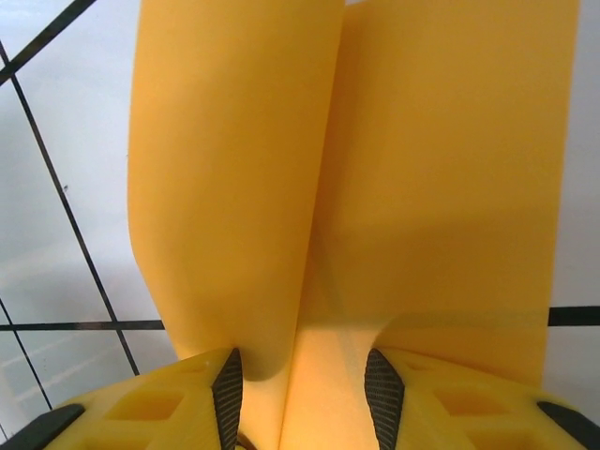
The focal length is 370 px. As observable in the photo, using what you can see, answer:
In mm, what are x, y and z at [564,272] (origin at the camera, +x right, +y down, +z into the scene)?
(48, 8, 66)

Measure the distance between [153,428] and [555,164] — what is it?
7.9cm

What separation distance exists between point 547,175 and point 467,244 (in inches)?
0.72

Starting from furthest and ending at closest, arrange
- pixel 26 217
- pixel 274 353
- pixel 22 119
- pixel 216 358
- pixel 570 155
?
pixel 26 217 > pixel 22 119 > pixel 274 353 > pixel 216 358 > pixel 570 155

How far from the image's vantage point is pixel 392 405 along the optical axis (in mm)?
74

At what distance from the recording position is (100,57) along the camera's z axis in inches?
4.16

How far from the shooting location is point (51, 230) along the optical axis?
14.8cm

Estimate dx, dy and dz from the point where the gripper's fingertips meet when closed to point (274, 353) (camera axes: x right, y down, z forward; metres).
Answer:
(-0.009, 0.001, 0.011)

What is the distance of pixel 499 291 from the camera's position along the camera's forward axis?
0.238 feet

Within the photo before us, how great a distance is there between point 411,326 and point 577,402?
34mm

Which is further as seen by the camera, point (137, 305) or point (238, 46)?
point (137, 305)

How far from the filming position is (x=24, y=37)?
0.392 feet

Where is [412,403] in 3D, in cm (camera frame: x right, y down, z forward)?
(1.9, 3.0, 6.2)

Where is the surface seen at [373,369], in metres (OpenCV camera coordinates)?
(0.018, 0.034, 0.090)

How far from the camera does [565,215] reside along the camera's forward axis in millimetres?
64

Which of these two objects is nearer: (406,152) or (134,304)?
(406,152)

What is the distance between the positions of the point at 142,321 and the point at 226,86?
9.6 centimetres

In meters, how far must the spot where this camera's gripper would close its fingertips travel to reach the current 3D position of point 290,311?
0.014

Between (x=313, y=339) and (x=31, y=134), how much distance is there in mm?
126

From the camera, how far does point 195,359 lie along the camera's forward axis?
0.268 feet

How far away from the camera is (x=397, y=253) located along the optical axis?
80 millimetres

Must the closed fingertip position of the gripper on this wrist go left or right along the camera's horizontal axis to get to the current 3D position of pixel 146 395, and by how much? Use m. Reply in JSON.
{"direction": "left", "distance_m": 0.031}

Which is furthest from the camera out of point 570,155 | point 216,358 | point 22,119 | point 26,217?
point 26,217

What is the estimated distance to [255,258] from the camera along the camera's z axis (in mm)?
94

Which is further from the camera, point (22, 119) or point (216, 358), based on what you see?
point (22, 119)

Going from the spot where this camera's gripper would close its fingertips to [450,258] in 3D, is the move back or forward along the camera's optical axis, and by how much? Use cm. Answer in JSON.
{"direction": "back", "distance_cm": 1.8}

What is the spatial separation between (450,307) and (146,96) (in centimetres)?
8.8
